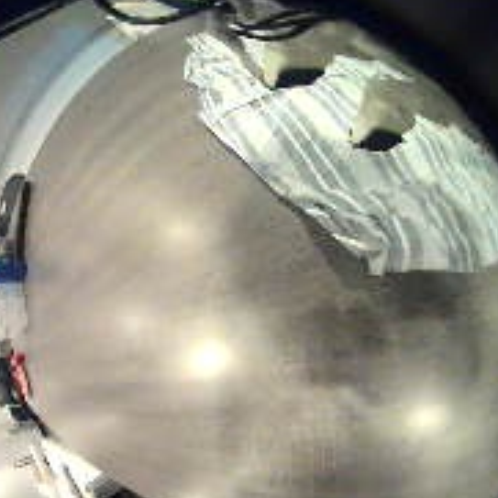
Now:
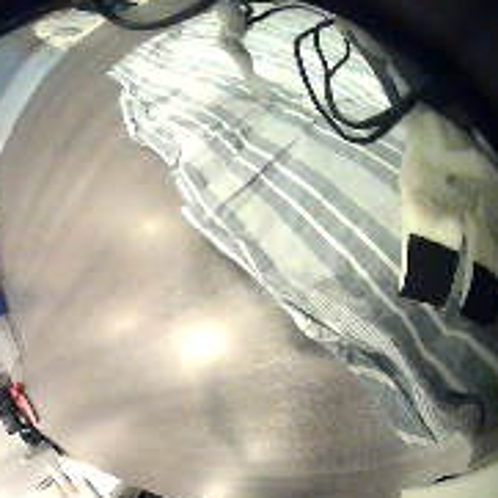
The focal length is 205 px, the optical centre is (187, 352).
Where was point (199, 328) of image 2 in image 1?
[225, 326]
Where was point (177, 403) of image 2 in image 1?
[183, 403]
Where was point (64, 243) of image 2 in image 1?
[99, 219]
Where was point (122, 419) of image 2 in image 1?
[116, 411]
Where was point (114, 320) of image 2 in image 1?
[134, 304]
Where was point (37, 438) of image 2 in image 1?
[25, 415]
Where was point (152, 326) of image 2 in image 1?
[174, 315]
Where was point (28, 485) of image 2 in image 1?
[6, 459]
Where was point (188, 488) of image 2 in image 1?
[172, 497]
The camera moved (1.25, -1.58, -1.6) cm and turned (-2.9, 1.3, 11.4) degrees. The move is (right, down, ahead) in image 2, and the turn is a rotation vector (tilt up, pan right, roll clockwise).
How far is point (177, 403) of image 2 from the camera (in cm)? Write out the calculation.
Match in image 1: (183, 403)
Lens distortion: small
Corrected for the turn = (183, 403) rotated by (2.9, -1.3, -11.4) degrees = (187, 392)
Parallax in y = 392 - 403 = -11 px
Pixels from centre = 392 - 352 = 40 px
Depth = (focal length * move down - pixels from centre * move ahead) / parallax = (205 * (-1.58) - 40 * (-1.6)) / (-11) = (-323.9 - (-64)) / (-11) = -259.9 / (-11) = 23.6 cm
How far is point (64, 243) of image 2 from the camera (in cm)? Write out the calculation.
Match in image 1: (99, 219)
Lens distortion: too large to triangulate
Depth by eye ≈ 26.9 cm
